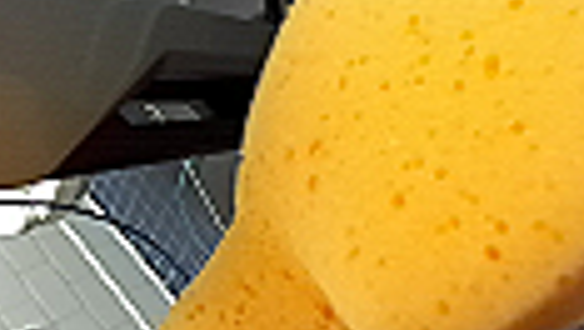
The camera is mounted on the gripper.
**Question:** So how far away from us is point (x=122, y=187) in this picture?
(A) 2509 millimetres (B) 1692 millimetres (C) 1141 millimetres (D) 3721 millimetres
**Answer:** C

**Question:** Determine whether point (x=217, y=57) is located at a distance greater than 130 millimetres from the camera.
(A) No (B) Yes
**Answer:** B

**Question:** I'd like to know how much farther point (x=137, y=212) is than point (x=192, y=17) from where the camera is.
(A) 908 millimetres (B) 1573 millimetres
**Answer:** A

**Question:** How much distance separates the camera from point (x=197, y=62)?
(A) 219 millimetres (B) 102 millimetres (C) 1018 millimetres (D) 472 millimetres
**Answer:** A

**Question:** From this vantage point, how far off is point (x=72, y=17)?
(A) 103 millimetres (B) 168 millimetres (C) 63 millimetres (D) 274 millimetres
**Answer:** B

**Question:** Checking: how far is point (x=67, y=57) from my camera right now?
(A) 76 millimetres (B) 163 millimetres
**Answer:** B

**Question:** Next, the distance between point (x=122, y=187) and point (x=137, y=212).
(A) 76 millimetres (B) 38 millimetres (C) 153 millimetres
**Answer:** A

